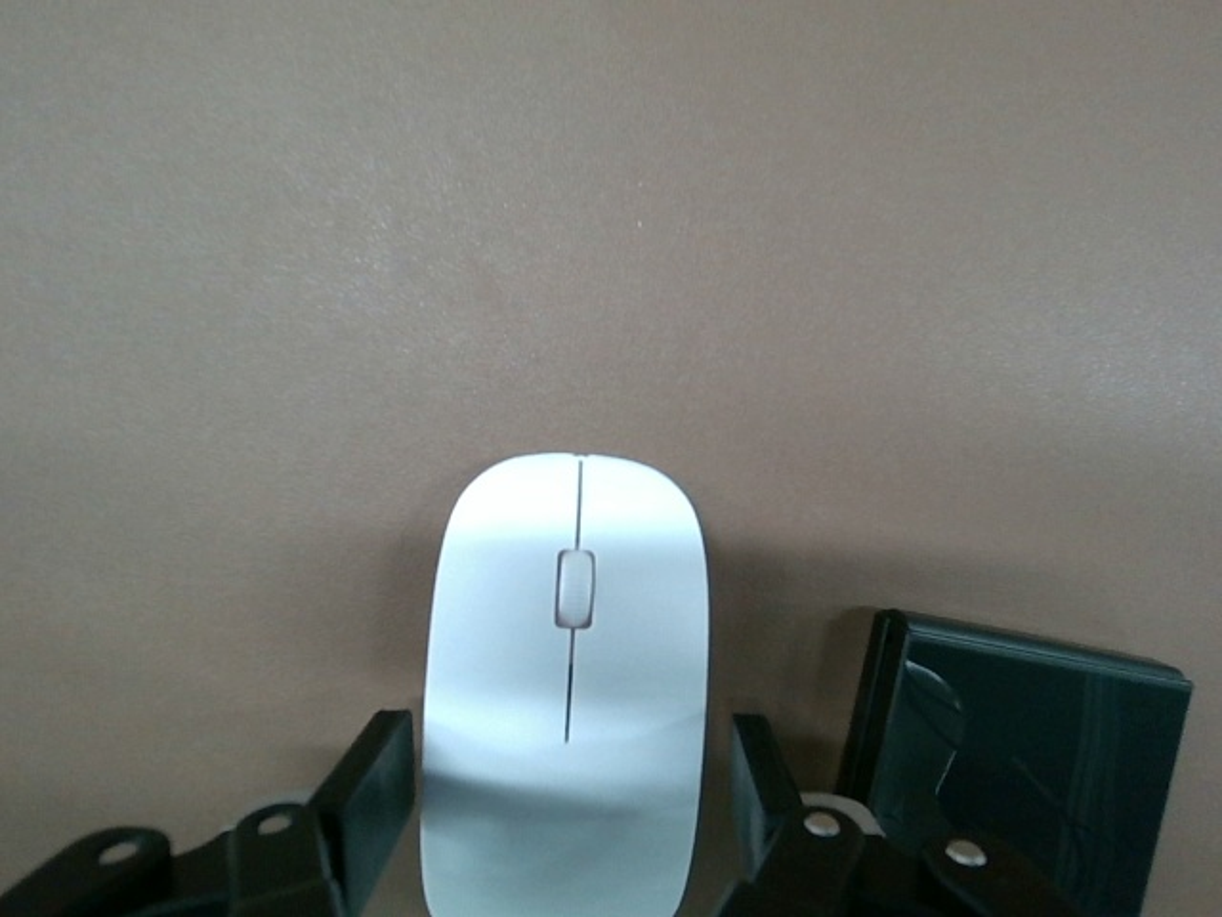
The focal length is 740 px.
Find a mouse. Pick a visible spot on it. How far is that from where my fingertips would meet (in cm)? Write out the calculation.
Where the fingertips would meet: pixel (570, 746), depth ~ 16.4 cm
Mouse: pixel (566, 667), depth ~ 15.0 cm
Ahead = object depth - fingertip depth = 15.0 - 16.4 = -1.4 cm
Right of the fingertips ~ 0.0 cm
Down from the fingertips ~ -2.2 cm
Distance = sqrt(ahead**2 + right**2 + down**2) = sqrt((-1.4)**2 + 0.0**2 + (-2.2)**2) = 2.6 cm
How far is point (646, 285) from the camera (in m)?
0.17
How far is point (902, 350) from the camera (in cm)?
17.6
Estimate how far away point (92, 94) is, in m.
0.16
